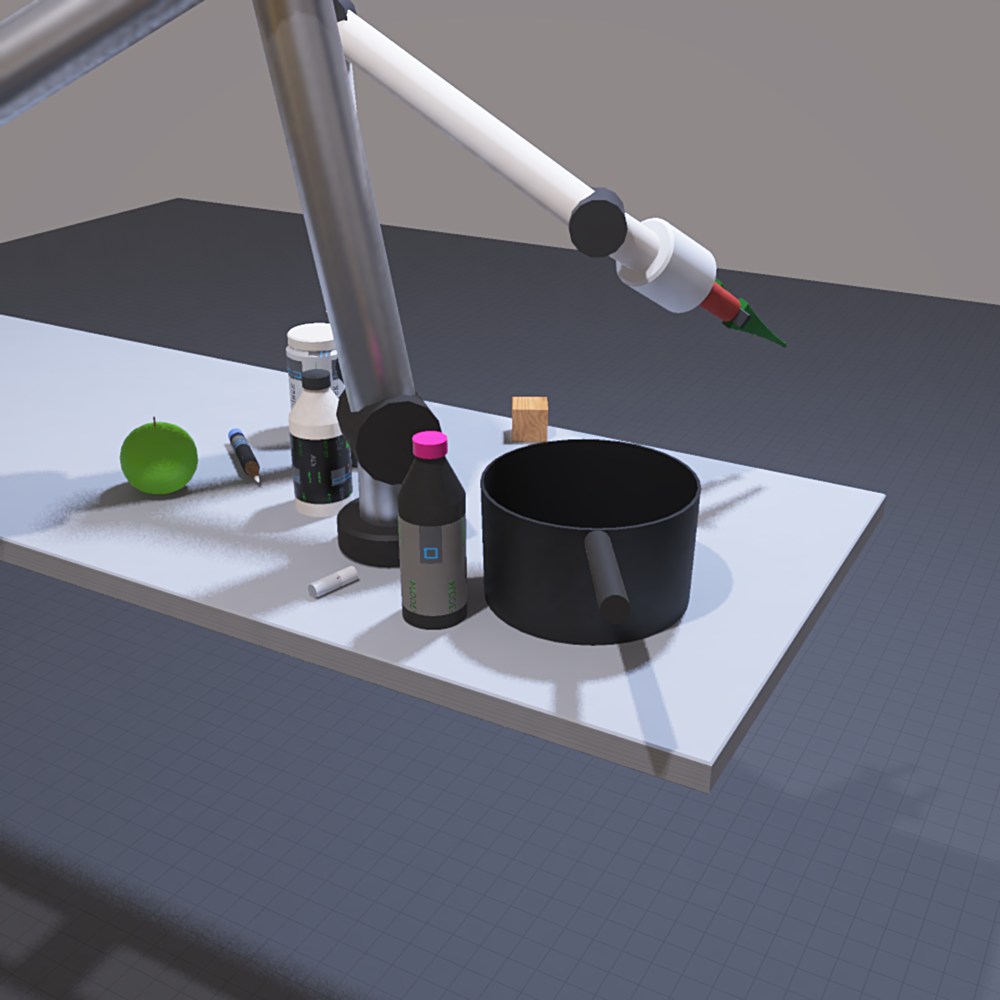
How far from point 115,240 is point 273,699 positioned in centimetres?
429.5

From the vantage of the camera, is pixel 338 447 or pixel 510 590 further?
pixel 338 447

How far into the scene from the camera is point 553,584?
105.5 cm

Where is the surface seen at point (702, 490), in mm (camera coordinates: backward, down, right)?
(-1369, -11, 226)

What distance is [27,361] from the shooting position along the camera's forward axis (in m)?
1.77

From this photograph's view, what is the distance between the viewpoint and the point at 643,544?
3.412 ft

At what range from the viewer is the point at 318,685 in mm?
2580

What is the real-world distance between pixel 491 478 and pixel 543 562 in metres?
0.13

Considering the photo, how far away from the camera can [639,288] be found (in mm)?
1199

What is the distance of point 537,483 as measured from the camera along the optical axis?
1.21m

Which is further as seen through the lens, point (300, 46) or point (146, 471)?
point (146, 471)

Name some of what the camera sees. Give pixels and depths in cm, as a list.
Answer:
- marker [244, 453]: 141.8 cm
- battery [332, 581]: 115.7 cm

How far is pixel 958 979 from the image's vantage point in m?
1.86

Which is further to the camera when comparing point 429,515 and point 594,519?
point 594,519

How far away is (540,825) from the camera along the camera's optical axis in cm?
218.0

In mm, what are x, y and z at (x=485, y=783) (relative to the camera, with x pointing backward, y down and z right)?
(-2287, 528, -27)

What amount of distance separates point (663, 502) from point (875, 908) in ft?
3.74

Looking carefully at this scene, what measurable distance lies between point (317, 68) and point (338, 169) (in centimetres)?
8.3
